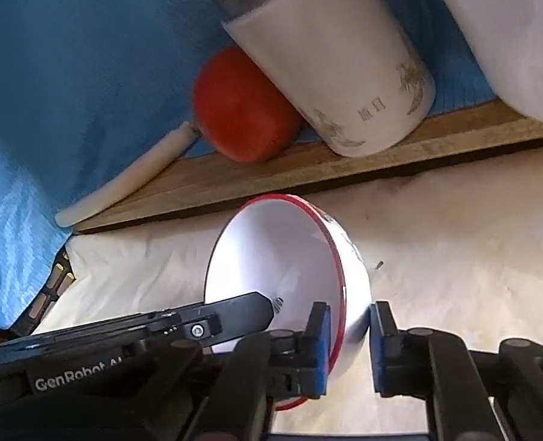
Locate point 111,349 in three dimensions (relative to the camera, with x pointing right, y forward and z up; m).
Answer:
(-0.062, 0.158, -0.048)

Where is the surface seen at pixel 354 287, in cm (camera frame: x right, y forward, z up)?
(2.5, 13.6, -2.1)

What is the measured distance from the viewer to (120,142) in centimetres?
42.1

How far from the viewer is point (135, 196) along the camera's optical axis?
0.402 m

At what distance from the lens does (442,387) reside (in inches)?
2.78

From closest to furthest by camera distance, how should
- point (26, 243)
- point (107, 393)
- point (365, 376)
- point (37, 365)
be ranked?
1. point (107, 393)
2. point (37, 365)
3. point (365, 376)
4. point (26, 243)

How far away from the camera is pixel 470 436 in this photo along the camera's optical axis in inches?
2.16

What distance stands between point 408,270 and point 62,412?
0.682 feet

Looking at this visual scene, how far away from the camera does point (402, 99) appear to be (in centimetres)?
19.3

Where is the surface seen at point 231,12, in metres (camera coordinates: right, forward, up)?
(-0.020, 0.179, 0.089)

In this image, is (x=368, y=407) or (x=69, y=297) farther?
(x=69, y=297)

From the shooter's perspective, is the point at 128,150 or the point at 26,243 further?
the point at 26,243

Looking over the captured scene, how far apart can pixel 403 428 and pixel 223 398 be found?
149 mm

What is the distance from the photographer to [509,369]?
7.5 cm

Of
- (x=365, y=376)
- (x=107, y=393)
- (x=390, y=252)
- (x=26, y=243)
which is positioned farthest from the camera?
(x=26, y=243)

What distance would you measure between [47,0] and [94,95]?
4.01 inches

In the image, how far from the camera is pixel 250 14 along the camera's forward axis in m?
0.172

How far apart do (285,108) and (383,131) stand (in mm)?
68

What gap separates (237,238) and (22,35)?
1.057ft

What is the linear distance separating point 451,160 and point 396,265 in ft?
0.220

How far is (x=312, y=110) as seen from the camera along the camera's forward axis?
0.205 metres

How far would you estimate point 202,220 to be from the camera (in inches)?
15.76
